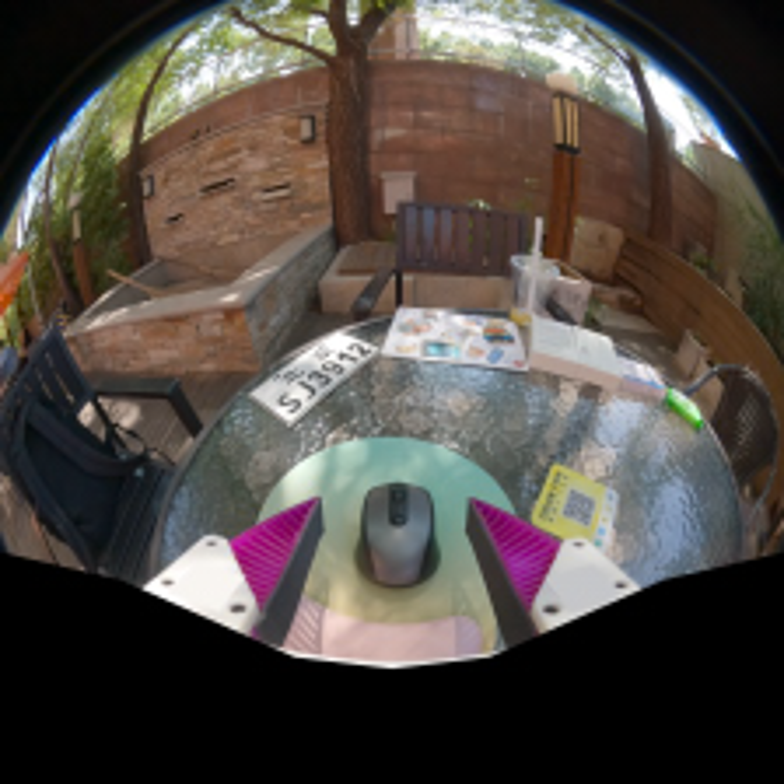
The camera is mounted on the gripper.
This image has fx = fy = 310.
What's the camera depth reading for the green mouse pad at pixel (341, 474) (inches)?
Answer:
~11.1 inches
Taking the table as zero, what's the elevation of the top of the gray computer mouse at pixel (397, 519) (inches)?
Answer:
~1.7 inches
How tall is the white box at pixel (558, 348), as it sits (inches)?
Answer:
~1.2 inches
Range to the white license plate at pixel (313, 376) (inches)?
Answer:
~15.6 inches
